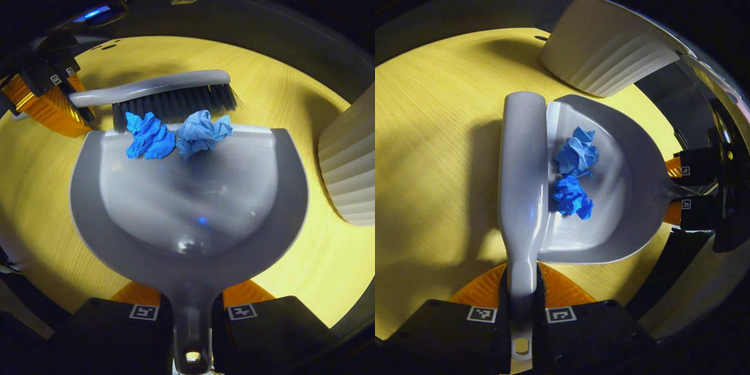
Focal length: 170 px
**Question:** In this image, is the pale yellow wooden counter at pixel [398, 166] over 70 mm away from the camera?
**Answer:** yes

**Question:** What's the camera depth reading for the grey plastic dustpan at pixel [627, 208]?
**Answer:** roughly 214 mm

**Question:** In three-dimensional space, how far apart are the small grey plastic broom at pixel [522, 172] and the pale yellow wooden counter at pixel [398, 166]?
**Answer:** roughly 144 mm

**Question:** What distance separates the small grey plastic broom at pixel [522, 172] from the camera?
**Answer:** roughly 109 mm

